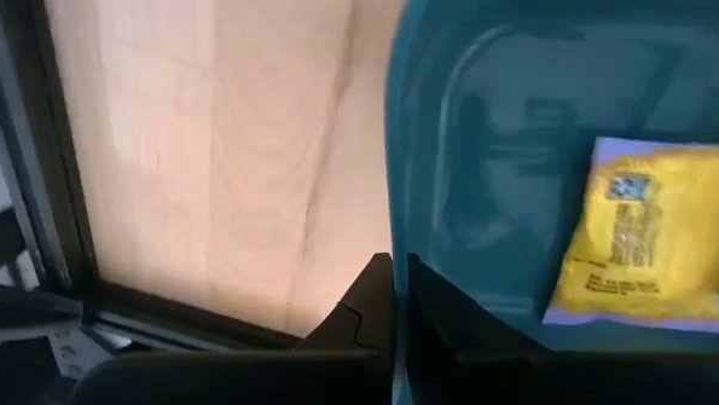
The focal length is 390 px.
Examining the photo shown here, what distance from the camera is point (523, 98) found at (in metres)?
0.132

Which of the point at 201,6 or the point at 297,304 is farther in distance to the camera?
the point at 297,304

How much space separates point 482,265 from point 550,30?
0.090 metres

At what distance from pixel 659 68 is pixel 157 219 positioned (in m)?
0.219

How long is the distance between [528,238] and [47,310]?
0.813ft

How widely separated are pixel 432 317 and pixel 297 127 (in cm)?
11.1

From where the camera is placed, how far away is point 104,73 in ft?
0.530

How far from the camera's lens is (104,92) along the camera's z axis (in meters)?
0.166

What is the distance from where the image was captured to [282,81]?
15.2cm

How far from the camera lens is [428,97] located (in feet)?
0.446

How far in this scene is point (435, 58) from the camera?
0.130m

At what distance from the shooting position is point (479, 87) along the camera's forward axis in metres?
0.133

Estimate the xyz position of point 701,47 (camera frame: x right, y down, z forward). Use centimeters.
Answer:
(10.6, -4.8, 11.8)

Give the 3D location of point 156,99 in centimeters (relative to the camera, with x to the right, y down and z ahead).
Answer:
(-8.5, -4.3, 16.5)

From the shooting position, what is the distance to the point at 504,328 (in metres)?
0.064

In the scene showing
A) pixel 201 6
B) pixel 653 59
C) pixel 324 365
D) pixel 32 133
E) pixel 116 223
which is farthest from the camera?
pixel 116 223

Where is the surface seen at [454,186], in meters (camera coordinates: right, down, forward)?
(0.037, -0.006, 0.149)

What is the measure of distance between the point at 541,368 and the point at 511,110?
116 millimetres

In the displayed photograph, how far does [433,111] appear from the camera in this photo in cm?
13.8

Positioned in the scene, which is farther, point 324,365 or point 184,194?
point 184,194

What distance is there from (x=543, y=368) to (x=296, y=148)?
0.142 metres

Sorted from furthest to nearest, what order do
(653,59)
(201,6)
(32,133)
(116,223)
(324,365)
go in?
(116,223), (32,133), (201,6), (653,59), (324,365)

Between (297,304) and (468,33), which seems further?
(297,304)
